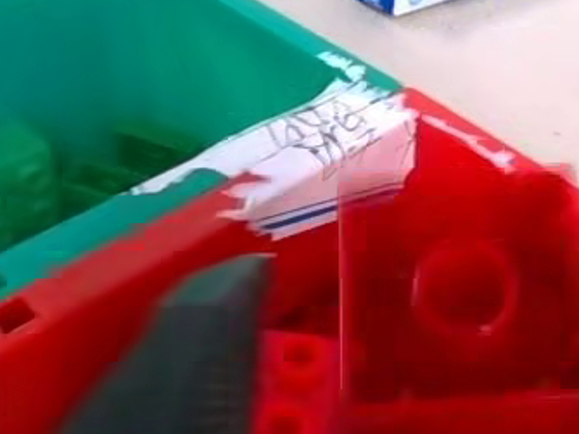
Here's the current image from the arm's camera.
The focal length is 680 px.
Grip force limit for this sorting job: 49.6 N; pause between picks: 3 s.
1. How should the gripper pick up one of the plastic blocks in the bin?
Grip it firmly by opposite sides.
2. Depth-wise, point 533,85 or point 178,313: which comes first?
point 178,313
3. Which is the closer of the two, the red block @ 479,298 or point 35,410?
red block @ 479,298
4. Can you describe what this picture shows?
A close view of a green bin and a red bin side by side, with torn white paper stuck across their rims, red blocks in the red bin and a dark, blurry gripper finger in front.
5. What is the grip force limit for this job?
The grip force limit is 49.6 N.
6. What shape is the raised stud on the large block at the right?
Round, like a ring.
